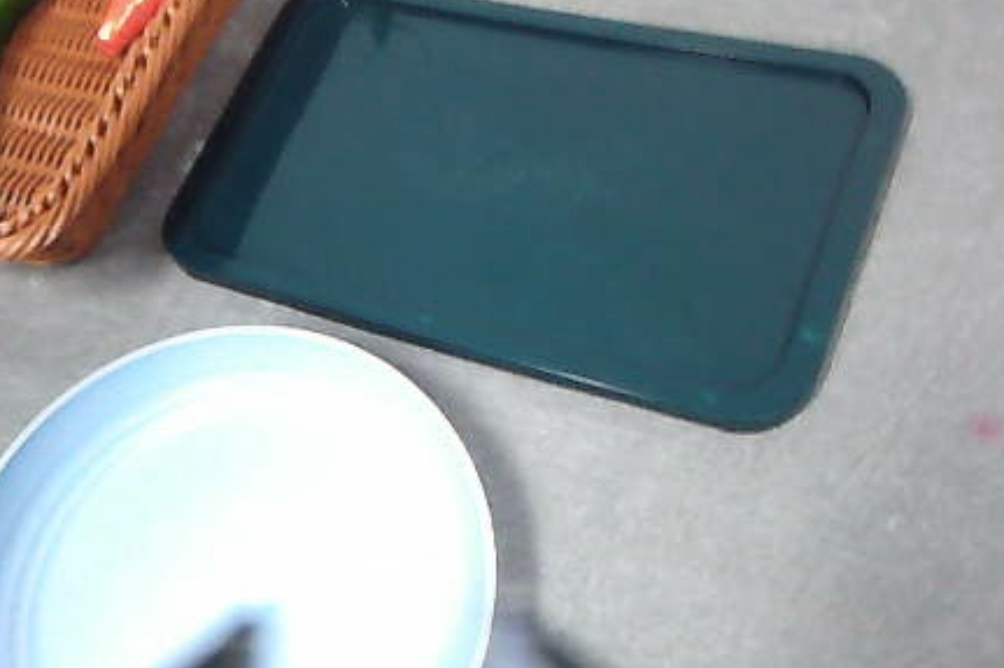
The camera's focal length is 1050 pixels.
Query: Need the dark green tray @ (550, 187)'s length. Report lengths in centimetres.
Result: 27.1 centimetres.
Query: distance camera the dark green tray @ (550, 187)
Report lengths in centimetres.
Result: 41.3 centimetres.
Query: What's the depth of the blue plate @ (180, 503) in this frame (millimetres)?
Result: 395 millimetres.
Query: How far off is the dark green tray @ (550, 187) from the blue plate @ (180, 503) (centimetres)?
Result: 18.9 centimetres.
